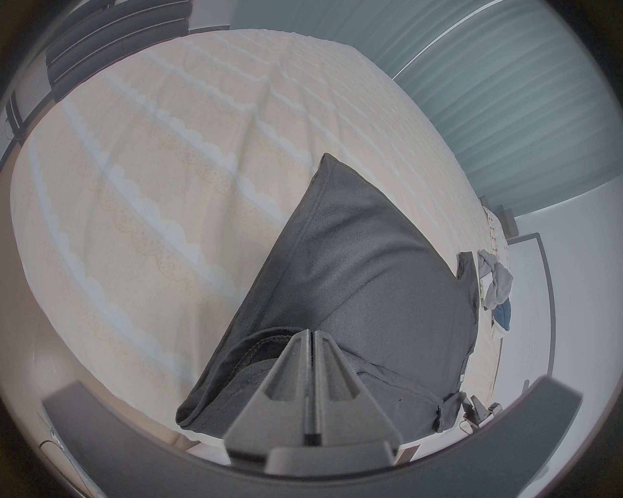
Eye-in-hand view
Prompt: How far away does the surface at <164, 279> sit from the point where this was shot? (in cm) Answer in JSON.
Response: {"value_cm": 9.8}

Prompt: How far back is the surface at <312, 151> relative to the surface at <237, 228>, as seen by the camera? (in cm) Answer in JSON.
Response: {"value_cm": 5.8}

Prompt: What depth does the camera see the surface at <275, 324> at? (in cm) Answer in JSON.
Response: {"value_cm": 12.1}

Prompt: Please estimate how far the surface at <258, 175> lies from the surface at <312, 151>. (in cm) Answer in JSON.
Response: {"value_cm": 8.3}

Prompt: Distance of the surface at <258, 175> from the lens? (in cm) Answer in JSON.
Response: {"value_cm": 15.2}

